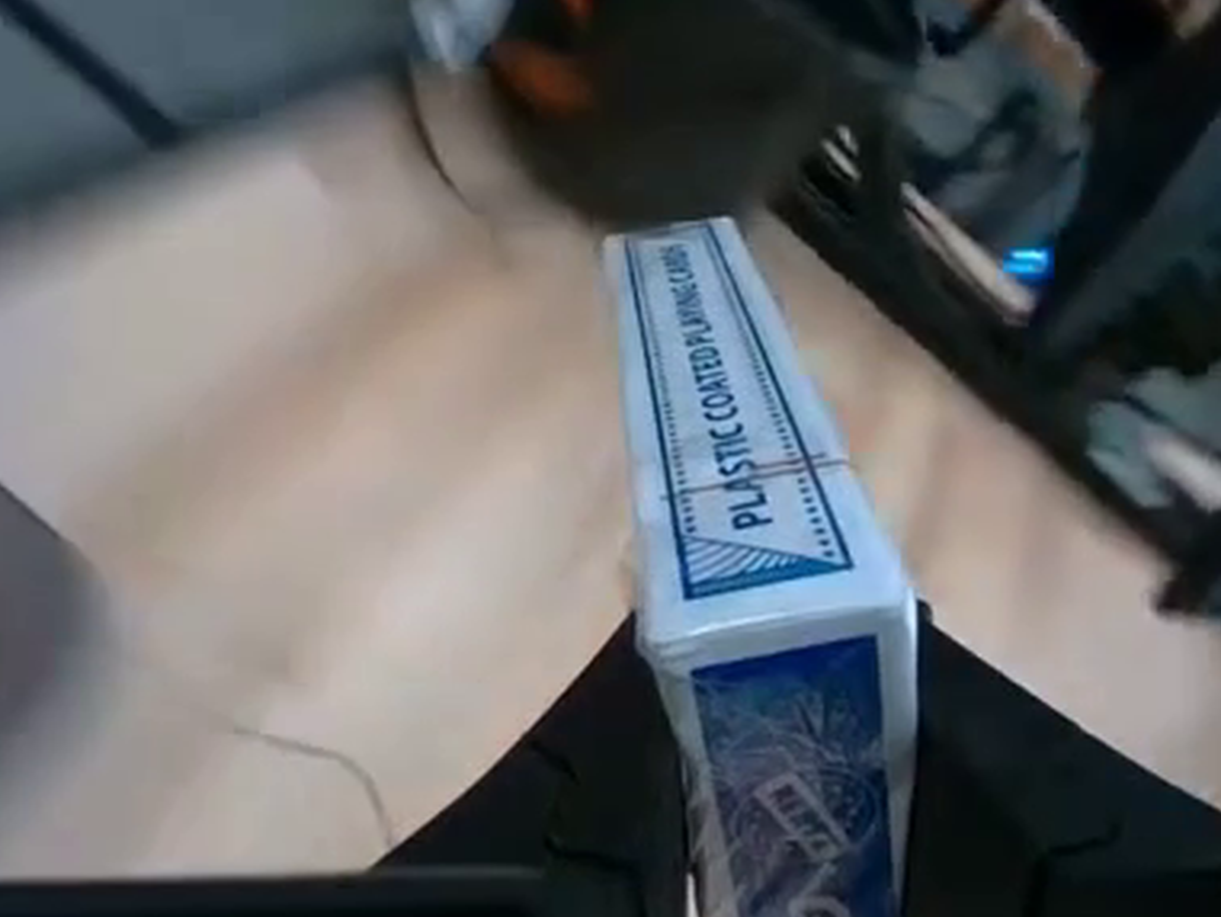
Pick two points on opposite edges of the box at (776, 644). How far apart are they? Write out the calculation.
True span ≈ 2.0 cm
Edge pixels: (647, 657), (915, 631)
Apparent span = √((915 - 647)² + (657 - 631)²) = 269 px
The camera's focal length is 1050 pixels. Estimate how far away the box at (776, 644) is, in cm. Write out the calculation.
Distance = focal length · true span / apparent span = 1050 · 2.0 / 269 = 7.8 cm
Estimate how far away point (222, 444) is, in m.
0.296
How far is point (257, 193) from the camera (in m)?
0.361
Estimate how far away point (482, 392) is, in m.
0.370
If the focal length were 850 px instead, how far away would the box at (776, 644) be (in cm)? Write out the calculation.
Distance = focal length · true span / apparent span = 850 · 2.0 / 269 = 6.3 cm
